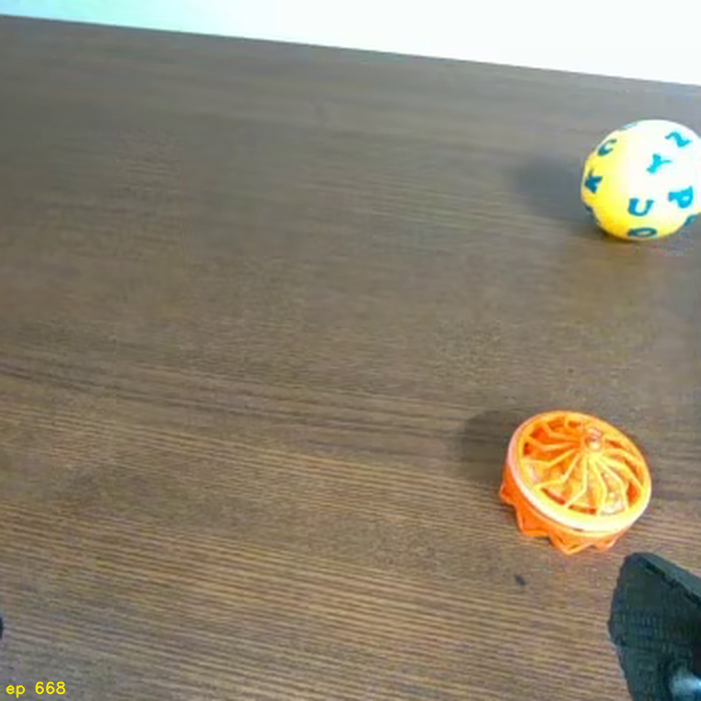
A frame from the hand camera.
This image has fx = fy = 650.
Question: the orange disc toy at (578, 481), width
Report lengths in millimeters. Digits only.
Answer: 52

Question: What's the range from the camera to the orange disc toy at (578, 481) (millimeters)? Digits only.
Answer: 236

